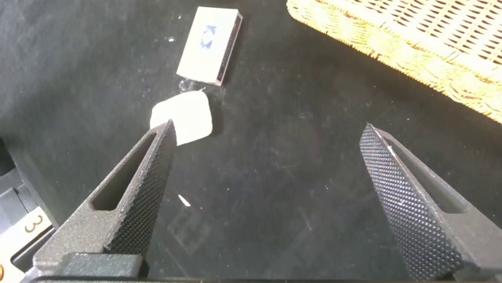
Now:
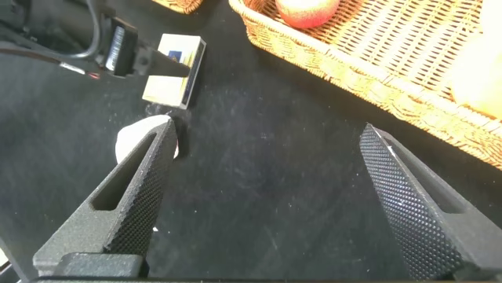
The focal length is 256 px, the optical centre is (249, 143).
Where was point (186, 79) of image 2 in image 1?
[221, 54]
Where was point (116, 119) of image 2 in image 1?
[149, 95]
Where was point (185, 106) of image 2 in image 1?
[220, 82]
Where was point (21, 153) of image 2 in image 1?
[60, 125]
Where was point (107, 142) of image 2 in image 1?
[140, 118]
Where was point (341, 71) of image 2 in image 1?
[393, 47]
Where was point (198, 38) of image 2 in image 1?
[236, 11]
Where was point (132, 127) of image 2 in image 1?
[167, 103]
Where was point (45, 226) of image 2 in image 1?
[83, 195]
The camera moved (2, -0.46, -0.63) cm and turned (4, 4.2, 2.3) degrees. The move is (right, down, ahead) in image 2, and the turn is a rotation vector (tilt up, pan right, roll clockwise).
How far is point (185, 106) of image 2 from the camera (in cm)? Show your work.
Same point in image 1: (220, 82)
Lens distortion: small
With the camera's turn undone = (220, 82) rotated by (-4, -4.2, -2.3) degrees = (199, 102)
Parallax in x = 199 − 185 = 14 px
Pixels from centre = 199 − 249 = -50 px
Depth = (focal length × move right − pixels from centre × move ahead) / parallax = (256 × 2 − (-50) × (-0.63)) / 14 = (512 − 31.5) / 14 = 480.5 / 14 = 34.3 cm
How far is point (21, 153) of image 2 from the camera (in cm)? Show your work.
Same point in image 1: (60, 125)
Lens distortion: small
With the camera's turn undone = (60, 125) rotated by (-4, -4.2, -2.3) degrees = (29, 151)
Parallax in x = 29 − 21 = 8 px, too small to triangulate
Depth by eye ≈ 42.7 cm
